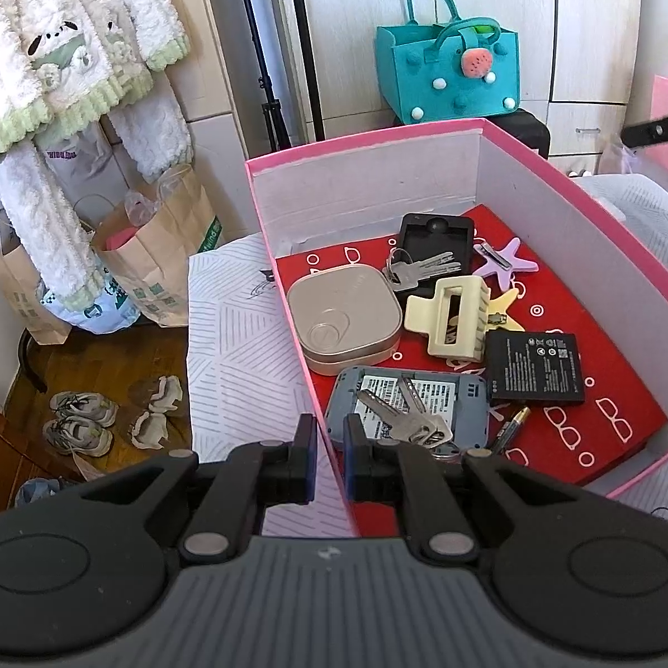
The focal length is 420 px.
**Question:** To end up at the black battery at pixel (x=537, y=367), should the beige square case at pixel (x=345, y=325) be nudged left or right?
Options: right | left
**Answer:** right

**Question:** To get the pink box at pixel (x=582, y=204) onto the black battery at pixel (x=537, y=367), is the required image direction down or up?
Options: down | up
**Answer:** down

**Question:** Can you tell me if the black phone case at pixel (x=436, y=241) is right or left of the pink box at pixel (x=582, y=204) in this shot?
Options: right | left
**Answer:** left

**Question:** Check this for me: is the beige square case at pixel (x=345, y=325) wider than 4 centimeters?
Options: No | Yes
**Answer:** Yes

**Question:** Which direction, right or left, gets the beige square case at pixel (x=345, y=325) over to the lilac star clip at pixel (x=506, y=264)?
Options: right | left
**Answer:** right

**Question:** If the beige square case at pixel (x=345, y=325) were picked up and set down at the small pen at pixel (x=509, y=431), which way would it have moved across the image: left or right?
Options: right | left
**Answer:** right

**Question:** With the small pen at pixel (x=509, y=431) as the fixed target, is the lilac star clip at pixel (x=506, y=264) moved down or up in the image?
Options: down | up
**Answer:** down

